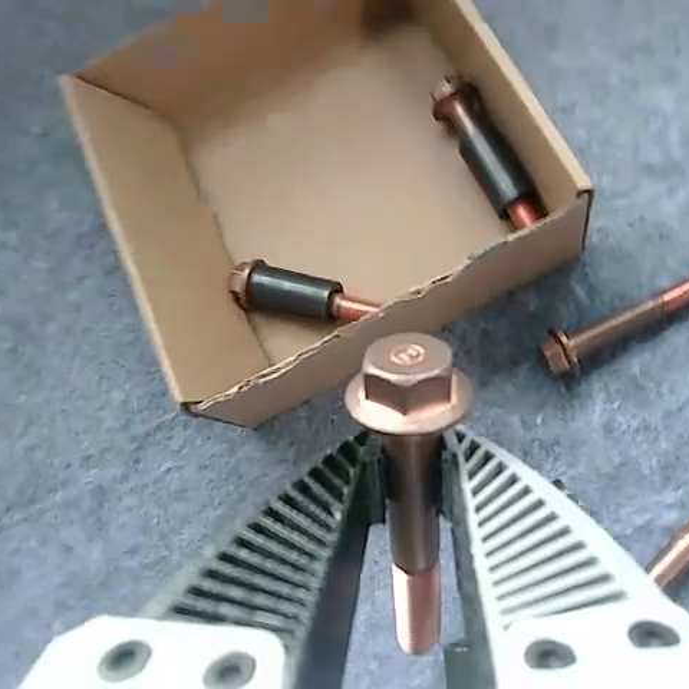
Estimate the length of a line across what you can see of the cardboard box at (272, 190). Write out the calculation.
Physical span ≈ 15.2 cm
Edge pixels: (124, 268), (514, 66)
Apparent span = √((514 - 124)² + (268 - 66)²) = 439 px
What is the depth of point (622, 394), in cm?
23.8
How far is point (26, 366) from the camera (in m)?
0.29
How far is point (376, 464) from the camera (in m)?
0.12
